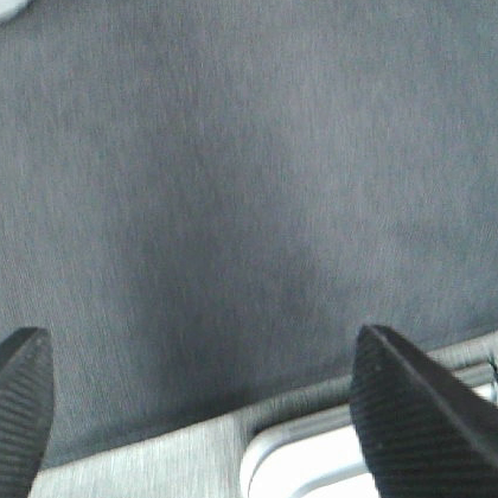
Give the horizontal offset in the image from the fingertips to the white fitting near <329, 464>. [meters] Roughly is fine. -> Right: 0.07 m
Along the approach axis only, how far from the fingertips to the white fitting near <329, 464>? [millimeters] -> 152 mm
